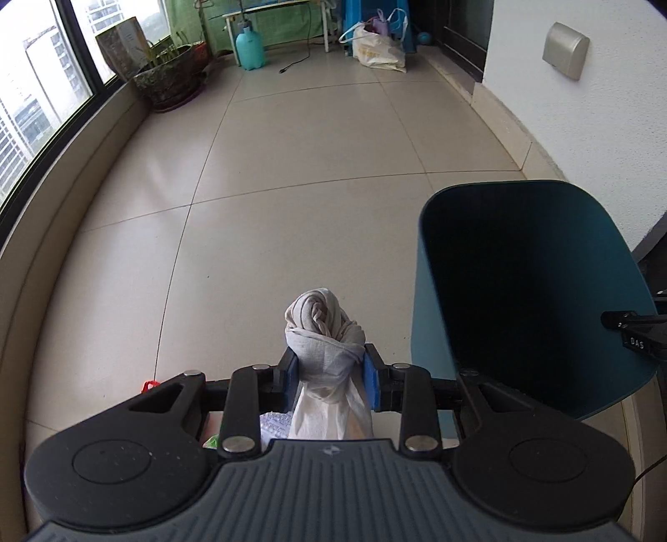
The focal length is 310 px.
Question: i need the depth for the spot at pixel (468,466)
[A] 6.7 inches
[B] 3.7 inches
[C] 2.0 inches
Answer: [C] 2.0 inches

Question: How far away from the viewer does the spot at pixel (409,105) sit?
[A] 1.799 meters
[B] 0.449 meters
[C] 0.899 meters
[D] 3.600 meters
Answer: [C] 0.899 meters

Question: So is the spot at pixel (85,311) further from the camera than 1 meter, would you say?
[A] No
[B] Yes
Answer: [A] No

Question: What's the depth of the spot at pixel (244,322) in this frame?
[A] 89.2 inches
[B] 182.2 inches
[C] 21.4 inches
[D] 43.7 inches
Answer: [C] 21.4 inches

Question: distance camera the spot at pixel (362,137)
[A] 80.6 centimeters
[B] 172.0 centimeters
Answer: [A] 80.6 centimeters

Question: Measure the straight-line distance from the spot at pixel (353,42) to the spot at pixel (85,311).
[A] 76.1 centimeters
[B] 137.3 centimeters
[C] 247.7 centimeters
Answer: [B] 137.3 centimeters

